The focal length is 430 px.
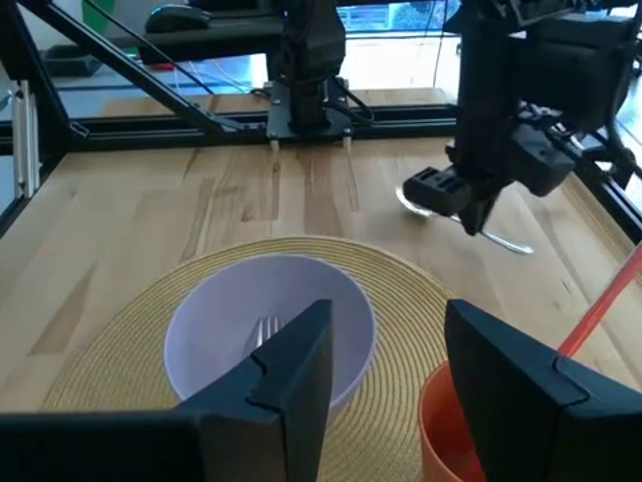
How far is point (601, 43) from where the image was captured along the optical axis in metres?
0.270

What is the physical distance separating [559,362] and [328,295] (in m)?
0.286

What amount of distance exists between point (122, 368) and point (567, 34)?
426 millimetres

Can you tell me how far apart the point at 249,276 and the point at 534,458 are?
1.014 ft

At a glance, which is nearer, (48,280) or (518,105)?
(518,105)

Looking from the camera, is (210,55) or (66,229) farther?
(210,55)

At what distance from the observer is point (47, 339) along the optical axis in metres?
0.402

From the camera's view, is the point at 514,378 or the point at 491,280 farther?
the point at 491,280

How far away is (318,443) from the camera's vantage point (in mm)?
86

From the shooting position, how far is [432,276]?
438 mm

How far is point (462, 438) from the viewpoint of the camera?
274 mm

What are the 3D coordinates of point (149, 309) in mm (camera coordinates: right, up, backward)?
(-160, -65, -420)

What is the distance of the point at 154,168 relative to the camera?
60.8cm

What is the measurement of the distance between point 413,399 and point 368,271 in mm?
144

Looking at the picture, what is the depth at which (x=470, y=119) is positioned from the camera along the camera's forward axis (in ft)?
1.224

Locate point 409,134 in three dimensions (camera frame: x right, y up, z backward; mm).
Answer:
(135, 161, -647)

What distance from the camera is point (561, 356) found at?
7.0 cm

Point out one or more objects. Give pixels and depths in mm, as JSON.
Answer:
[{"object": "spoon", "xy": [507, 244], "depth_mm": 465}]
